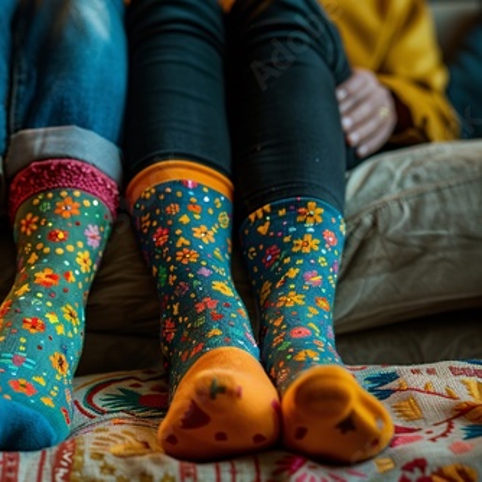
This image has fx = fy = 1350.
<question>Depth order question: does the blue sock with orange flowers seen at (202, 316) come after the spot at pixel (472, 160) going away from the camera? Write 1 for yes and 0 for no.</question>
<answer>0</answer>
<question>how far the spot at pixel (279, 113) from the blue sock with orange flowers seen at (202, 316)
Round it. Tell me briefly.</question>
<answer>Approximately 1 ft.</answer>
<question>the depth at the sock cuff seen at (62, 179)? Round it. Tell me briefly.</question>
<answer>Estimated at 5 ft.</answer>
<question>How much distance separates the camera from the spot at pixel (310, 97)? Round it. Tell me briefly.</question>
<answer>Estimated at 5 ft.</answer>
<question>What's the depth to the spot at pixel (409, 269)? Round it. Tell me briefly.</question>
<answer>Roughly 5 ft from the viewpoint.</answer>
